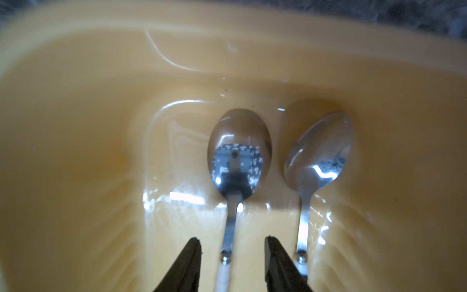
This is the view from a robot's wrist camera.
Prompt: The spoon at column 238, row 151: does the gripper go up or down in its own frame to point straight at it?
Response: up

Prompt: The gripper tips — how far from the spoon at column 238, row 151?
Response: ~50 millimeters

